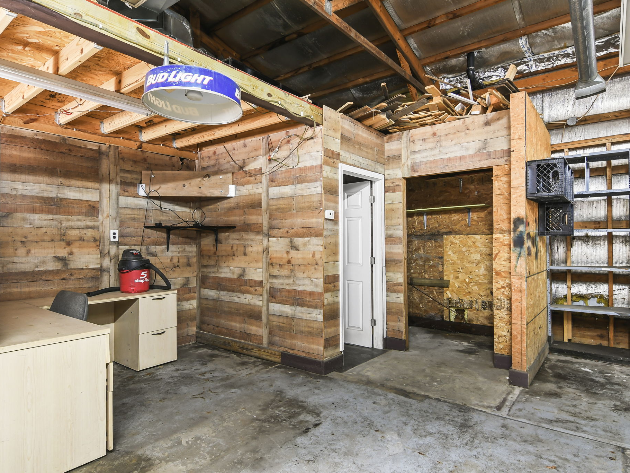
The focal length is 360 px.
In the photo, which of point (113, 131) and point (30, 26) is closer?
point (30, 26)

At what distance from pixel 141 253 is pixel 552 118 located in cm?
543

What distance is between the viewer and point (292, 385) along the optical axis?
3245mm

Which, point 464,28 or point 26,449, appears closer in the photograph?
point 26,449

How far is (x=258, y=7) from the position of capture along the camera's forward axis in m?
3.75

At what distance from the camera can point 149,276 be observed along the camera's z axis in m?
3.97

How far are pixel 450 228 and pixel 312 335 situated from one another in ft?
9.97

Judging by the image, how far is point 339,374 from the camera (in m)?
3.53

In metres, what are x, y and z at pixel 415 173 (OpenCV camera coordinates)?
(1.19, -0.74, 4.17)

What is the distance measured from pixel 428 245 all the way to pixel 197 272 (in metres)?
3.50

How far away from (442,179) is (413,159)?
1.63 metres

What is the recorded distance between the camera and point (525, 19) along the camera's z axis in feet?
11.8

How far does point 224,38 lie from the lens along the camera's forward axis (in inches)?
173

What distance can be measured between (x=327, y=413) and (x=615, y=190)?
3.79 m

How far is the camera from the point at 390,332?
14.4 feet

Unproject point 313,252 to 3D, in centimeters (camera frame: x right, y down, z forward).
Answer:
(-1, 16, 357)

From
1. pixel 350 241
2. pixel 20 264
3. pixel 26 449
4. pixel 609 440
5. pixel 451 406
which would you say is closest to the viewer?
pixel 26 449

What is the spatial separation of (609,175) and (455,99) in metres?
2.06

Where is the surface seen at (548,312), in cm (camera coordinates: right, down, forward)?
(281, 92, 422)

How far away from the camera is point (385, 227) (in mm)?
4402

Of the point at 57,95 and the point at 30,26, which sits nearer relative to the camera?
the point at 30,26

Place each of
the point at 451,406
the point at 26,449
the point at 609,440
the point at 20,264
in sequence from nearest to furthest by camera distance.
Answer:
the point at 26,449
the point at 609,440
the point at 451,406
the point at 20,264

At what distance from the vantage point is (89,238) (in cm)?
395
